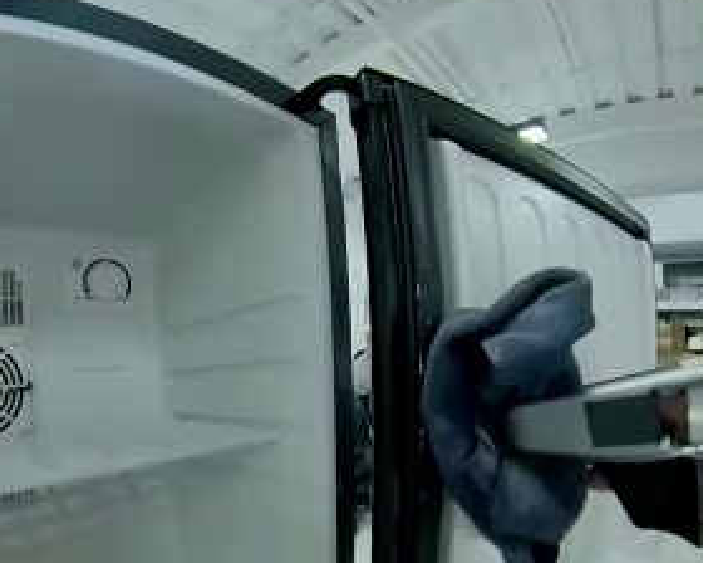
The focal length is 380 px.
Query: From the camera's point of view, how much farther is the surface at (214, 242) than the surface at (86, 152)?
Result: about 8.4 cm
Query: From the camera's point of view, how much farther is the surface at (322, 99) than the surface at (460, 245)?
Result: about 4.0 cm
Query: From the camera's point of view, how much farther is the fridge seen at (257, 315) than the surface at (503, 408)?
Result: about 8.0 cm
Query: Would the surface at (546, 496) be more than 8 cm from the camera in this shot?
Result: yes
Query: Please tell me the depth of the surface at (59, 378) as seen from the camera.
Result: about 25.4 cm
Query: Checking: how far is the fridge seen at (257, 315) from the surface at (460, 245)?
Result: about 13.6 cm
